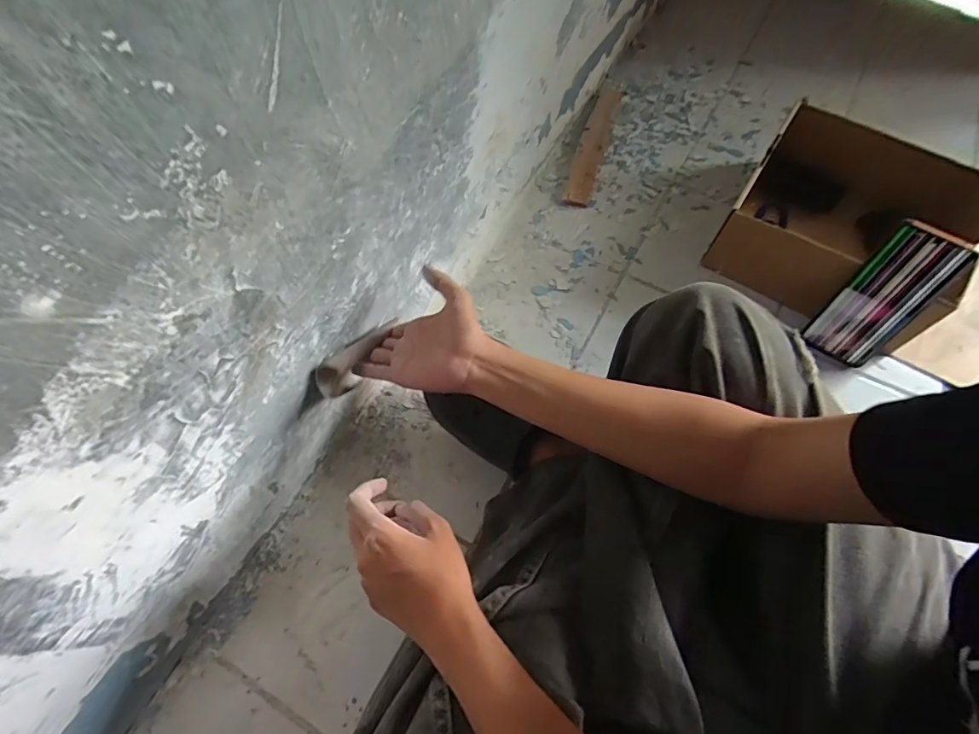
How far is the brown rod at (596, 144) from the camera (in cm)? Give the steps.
Edge pixels: (612, 83), (572, 206)
Physical size ~ 20.8 cm
Size in the image = sqrt((612 - 572)**2 + (206 - 83)**2) = 129 px
Focal length ~ 480 px
Distance = focal length * physical size / size in the image = 480 * 20.8 / 129 = 77.4 cm
